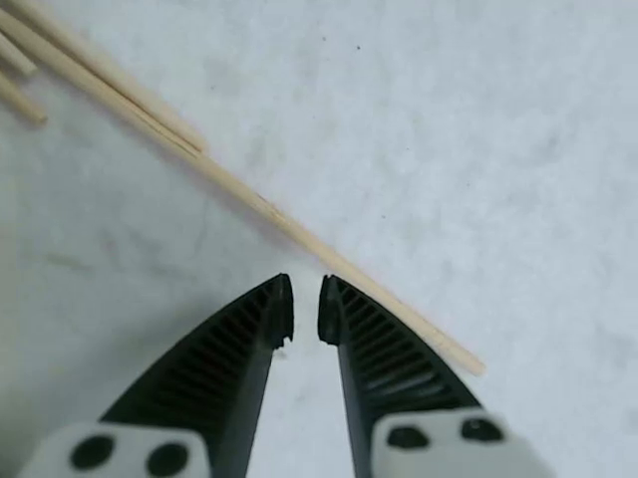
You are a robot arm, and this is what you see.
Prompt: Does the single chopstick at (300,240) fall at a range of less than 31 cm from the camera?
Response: yes

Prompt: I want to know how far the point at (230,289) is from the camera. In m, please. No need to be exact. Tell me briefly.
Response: In camera coordinates, the point at (230,289) has a depth of 0.16 m.

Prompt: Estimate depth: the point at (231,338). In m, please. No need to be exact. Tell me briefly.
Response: The depth of the point at (231,338) is 0.10 m.

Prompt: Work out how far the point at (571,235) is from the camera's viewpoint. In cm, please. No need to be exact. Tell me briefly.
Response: The range from the camera to the point at (571,235) is 20 cm.

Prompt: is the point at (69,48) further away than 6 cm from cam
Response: yes

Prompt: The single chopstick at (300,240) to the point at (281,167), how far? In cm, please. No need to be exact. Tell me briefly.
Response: The distance separating the single chopstick at (300,240) and the point at (281,167) is roughly 3 cm.

